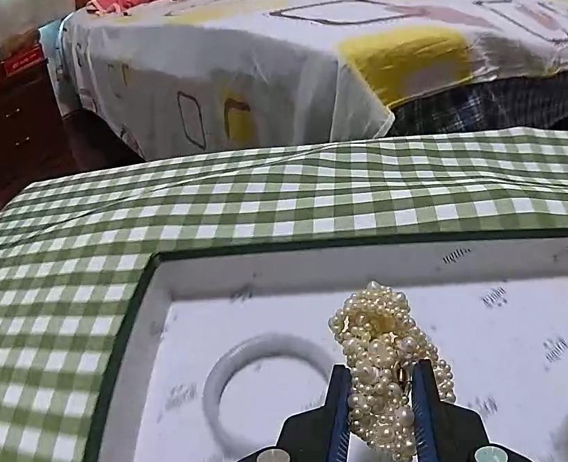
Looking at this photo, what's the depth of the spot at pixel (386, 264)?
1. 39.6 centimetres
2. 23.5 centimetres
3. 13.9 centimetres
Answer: 2.
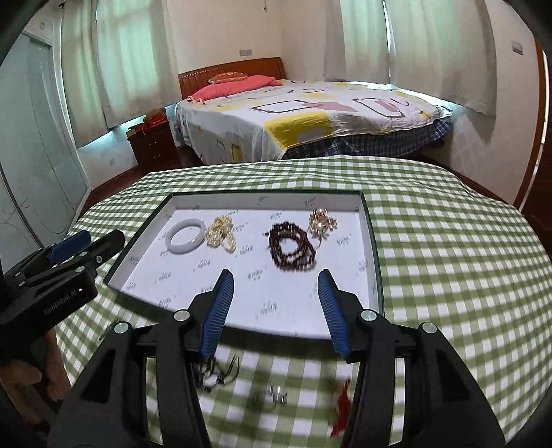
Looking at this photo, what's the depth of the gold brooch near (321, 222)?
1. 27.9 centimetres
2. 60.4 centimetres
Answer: 1.
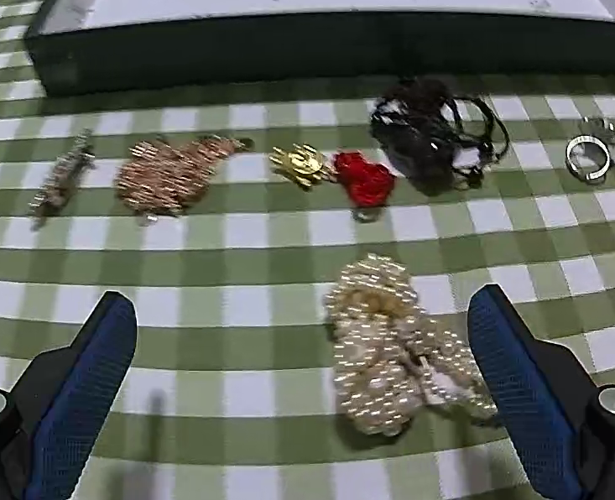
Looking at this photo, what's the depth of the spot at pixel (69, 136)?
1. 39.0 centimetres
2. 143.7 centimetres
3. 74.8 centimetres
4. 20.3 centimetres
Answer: 4.
